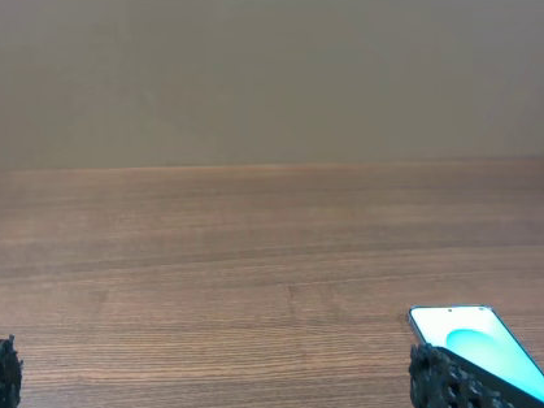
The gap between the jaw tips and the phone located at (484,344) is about 301 mm.
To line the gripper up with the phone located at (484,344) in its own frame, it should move 197 mm right and 153 mm down.
